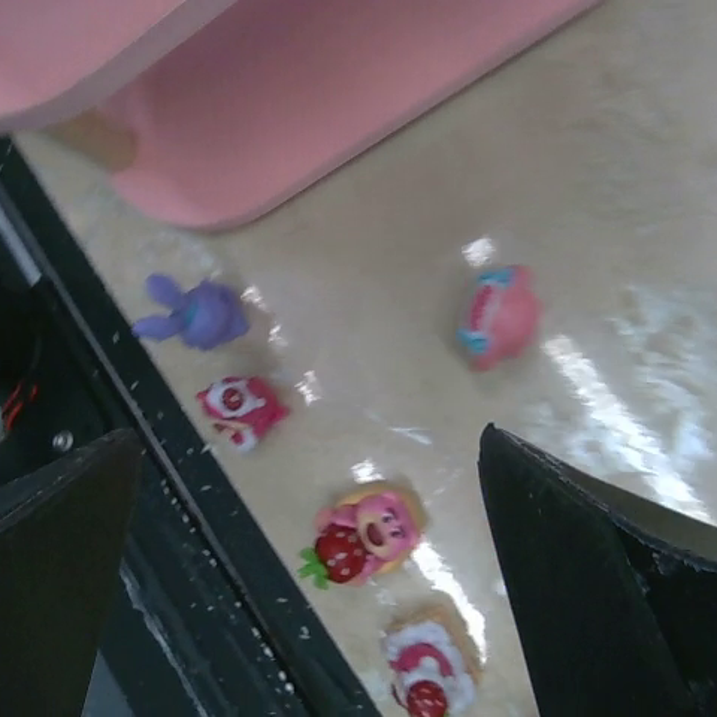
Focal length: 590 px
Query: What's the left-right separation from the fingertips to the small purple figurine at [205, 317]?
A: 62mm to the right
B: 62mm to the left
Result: B
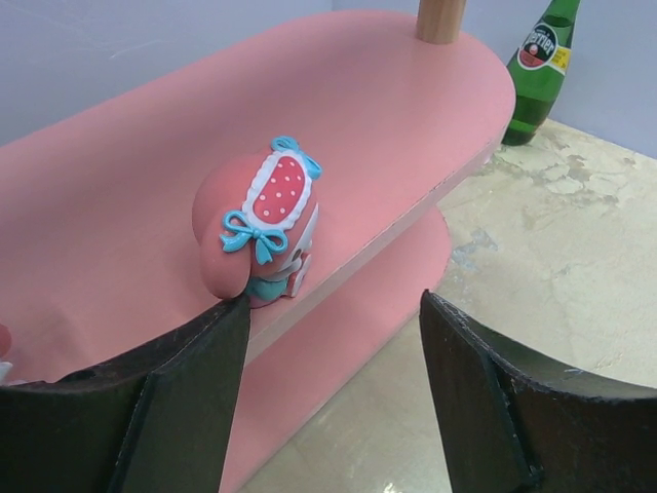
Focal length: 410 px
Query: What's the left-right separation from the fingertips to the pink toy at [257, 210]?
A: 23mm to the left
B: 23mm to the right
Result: A
